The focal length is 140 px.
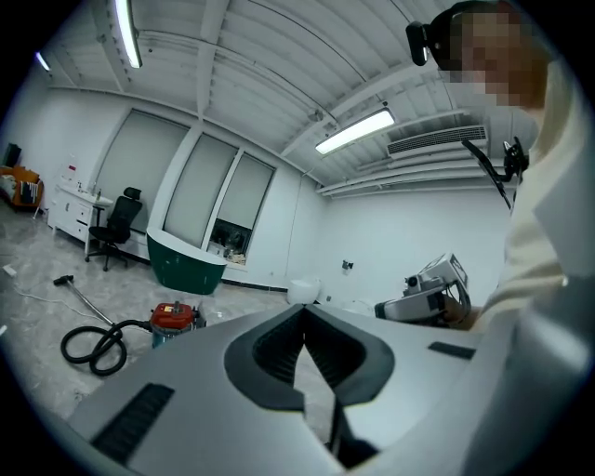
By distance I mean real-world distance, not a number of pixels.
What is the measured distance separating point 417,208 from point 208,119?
379.8 cm

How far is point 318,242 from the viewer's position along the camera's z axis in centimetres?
333.9

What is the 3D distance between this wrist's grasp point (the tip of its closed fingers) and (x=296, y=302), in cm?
266.6

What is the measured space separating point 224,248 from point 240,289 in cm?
85.0

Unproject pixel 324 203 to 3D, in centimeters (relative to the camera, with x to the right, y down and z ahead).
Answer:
(61.0, -87.6, 346.6)

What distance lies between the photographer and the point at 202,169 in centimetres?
214.4

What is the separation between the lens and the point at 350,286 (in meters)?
2.326

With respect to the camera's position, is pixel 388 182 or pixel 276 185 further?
pixel 276 185

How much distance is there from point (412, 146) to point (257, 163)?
8.912 ft

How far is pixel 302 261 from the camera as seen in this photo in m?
3.255

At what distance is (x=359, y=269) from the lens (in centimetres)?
231.9

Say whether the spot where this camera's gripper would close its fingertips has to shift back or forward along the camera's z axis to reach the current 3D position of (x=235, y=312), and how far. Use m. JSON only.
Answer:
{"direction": "forward", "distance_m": 1.546}

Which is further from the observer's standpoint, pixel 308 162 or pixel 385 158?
pixel 308 162

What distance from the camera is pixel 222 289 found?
7.047 ft

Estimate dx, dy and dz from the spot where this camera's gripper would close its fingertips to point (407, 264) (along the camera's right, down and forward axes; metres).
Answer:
(1.522, 0.331, 1.608)

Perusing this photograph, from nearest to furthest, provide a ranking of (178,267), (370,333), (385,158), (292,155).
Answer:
(370,333) < (178,267) < (385,158) < (292,155)

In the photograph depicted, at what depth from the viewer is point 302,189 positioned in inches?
123.09

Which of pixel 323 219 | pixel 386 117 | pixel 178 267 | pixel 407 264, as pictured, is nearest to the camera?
pixel 386 117

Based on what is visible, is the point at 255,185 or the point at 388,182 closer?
the point at 388,182

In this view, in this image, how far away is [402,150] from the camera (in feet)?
4.691

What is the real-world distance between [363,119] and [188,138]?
9.123 feet

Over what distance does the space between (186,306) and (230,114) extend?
2.871 m

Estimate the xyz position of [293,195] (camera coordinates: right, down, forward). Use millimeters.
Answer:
(-164, -929, 3021)

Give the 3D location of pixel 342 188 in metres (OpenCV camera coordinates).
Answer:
(0.880, -1.044, 2.808)

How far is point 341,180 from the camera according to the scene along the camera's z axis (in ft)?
10.089

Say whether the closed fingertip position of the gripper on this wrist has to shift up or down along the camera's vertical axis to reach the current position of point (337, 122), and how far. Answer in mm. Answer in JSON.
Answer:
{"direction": "up", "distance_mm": 1480}

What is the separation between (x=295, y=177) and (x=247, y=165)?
41.38 inches
